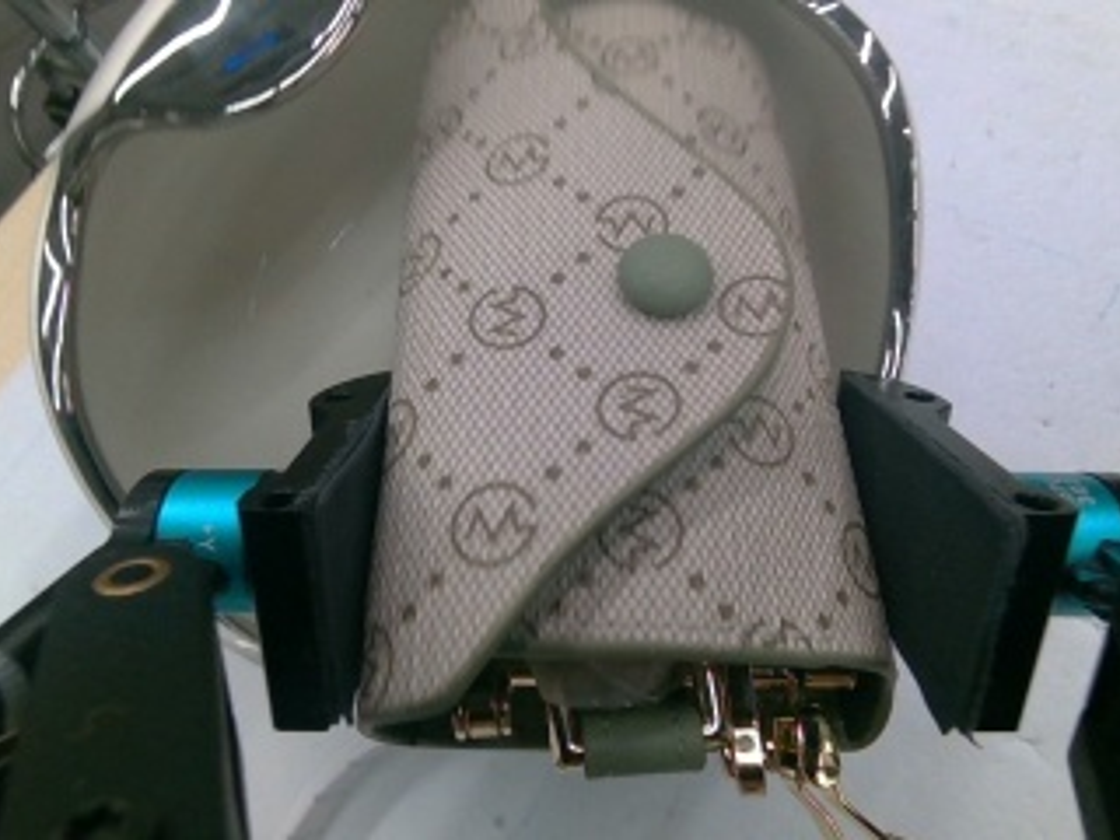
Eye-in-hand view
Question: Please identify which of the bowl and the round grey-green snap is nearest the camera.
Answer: the round grey-green snap

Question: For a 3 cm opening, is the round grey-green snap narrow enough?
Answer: yes

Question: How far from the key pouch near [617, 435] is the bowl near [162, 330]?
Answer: around 7.3 cm

